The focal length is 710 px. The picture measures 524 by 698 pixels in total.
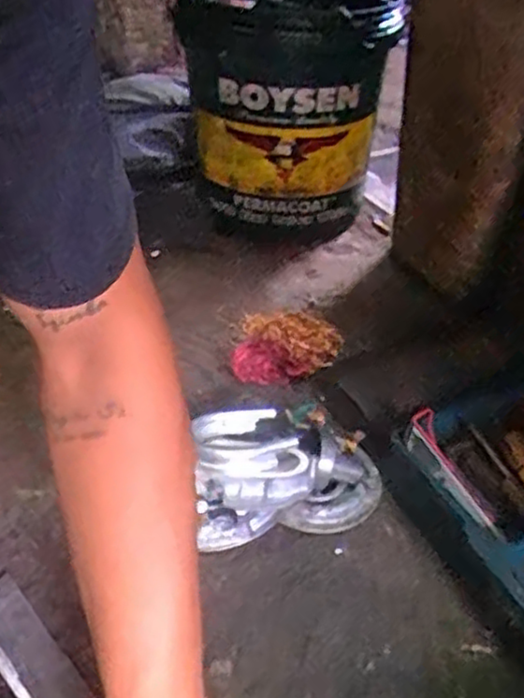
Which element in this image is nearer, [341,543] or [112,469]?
[112,469]

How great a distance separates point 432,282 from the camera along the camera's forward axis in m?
0.904

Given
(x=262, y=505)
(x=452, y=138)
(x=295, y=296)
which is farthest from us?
(x=295, y=296)

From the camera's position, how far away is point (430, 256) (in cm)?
89.7

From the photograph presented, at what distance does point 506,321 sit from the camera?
0.793 metres

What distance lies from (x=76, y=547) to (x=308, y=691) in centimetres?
23.4

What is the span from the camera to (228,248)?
1.042 meters

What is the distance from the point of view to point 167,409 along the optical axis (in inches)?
15.48

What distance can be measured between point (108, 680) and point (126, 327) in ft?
0.626

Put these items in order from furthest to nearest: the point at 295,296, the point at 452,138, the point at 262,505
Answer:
1. the point at 295,296
2. the point at 452,138
3. the point at 262,505

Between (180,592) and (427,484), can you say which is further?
(427,484)

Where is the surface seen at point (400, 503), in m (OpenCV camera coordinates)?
(0.128, 0.142, 0.652)

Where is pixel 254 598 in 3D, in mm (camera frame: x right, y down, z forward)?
(-6, 202, 576)

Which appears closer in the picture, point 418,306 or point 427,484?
point 427,484

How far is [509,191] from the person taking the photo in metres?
0.706

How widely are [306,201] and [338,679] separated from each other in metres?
0.625

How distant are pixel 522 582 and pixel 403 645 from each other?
0.105 meters

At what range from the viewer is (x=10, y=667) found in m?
0.524

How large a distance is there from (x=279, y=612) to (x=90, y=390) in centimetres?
28.3

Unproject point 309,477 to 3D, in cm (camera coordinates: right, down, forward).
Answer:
(4.1, 11.2, 61.8)

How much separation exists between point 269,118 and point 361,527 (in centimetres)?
51.9

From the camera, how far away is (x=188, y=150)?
1041 mm

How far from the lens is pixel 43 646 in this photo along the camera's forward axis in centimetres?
53.4
